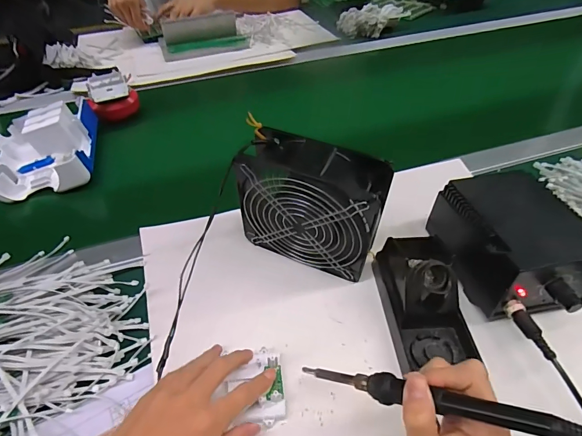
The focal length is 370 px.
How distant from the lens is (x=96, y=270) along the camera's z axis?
428 millimetres

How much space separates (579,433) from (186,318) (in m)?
0.320

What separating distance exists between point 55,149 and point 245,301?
396 millimetres

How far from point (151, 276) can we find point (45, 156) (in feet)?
0.981

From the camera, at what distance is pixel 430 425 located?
24.3cm

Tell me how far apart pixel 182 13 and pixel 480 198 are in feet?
2.553

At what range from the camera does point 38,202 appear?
53.3cm

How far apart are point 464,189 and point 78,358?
0.443 m

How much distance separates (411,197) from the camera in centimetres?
54.7

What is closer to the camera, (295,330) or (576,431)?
(576,431)

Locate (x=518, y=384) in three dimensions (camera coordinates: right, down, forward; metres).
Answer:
(0.219, 0.161, 0.368)

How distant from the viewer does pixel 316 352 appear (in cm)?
37.8

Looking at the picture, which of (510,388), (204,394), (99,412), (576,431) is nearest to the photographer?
(576,431)

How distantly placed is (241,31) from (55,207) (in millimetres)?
600

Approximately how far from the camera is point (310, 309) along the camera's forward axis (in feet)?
1.360

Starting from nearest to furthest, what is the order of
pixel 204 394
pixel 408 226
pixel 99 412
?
pixel 204 394 < pixel 99 412 < pixel 408 226

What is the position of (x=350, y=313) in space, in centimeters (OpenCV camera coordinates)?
(6.5, 10.6, 41.2)

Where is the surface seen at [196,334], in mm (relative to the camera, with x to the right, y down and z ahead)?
(-97, 120, 375)

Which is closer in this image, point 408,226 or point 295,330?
point 295,330

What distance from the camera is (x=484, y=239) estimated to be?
1.294ft

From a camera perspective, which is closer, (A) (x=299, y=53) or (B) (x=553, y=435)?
(B) (x=553, y=435)

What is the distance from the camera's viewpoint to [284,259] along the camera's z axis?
461 millimetres

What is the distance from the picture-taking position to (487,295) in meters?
0.395
